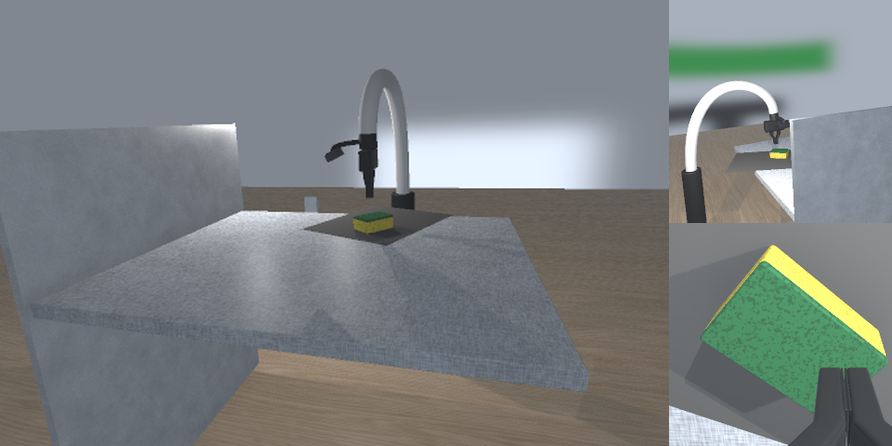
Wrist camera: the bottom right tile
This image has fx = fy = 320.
At what distance from the camera does the sponge at x=791, y=329 appear? Tell me briefly.
=> It's 18.2 centimetres away.
Find the depth of the point at x=786, y=355. Tell me briefly.
=> 19.1 centimetres.
Guess how far the point at x=866, y=243 is from the lens. Tell me briefly.
=> I'd say 18.9 centimetres.
Tell me the distance from the viewpoint to the point at x=685, y=419. Tell me briefly.
=> The depth is 28.3 centimetres.
Depth of the point at x=751, y=343 from the viewer? Tell me briefly.
=> Close to 19.0 centimetres.
